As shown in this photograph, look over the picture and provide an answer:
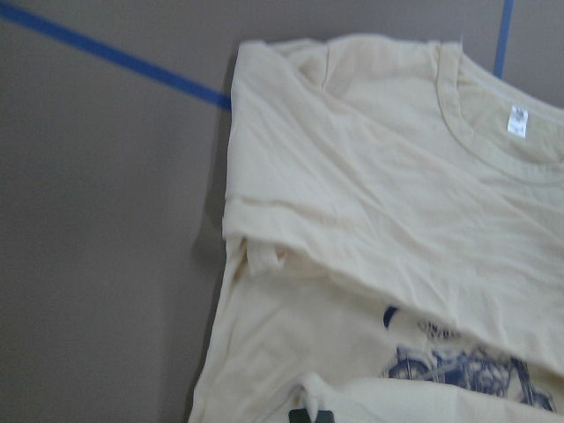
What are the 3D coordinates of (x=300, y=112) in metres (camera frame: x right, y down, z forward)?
(0.014, -0.076, 0.306)

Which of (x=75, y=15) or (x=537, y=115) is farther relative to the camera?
(x=537, y=115)

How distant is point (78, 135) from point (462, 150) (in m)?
0.29

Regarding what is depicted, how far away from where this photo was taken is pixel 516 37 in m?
0.38

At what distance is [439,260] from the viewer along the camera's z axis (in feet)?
1.06

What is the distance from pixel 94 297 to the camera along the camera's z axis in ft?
0.84

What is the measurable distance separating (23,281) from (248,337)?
0.14m

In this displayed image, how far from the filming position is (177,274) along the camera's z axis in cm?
27.1

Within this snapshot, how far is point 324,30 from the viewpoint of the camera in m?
0.33

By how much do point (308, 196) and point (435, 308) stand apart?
0.13 m

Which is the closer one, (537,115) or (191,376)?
(191,376)

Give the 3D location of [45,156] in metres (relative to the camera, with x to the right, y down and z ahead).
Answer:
(-0.149, -0.036, 0.258)

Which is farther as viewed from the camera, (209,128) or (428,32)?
(428,32)

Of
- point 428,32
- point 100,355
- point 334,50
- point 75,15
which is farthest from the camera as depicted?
point 428,32

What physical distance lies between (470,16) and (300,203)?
0.25m

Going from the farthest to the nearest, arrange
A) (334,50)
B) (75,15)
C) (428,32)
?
(428,32), (334,50), (75,15)

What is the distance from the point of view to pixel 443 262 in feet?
1.06

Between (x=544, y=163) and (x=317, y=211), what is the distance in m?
0.22

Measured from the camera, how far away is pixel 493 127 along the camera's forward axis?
35.2 centimetres

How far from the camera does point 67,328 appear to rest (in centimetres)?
24.9

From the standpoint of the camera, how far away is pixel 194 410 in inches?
10.21

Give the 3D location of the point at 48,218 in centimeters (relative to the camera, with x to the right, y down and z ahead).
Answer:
(-14.4, 0.3, 25.3)

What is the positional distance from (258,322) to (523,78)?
0.33 metres
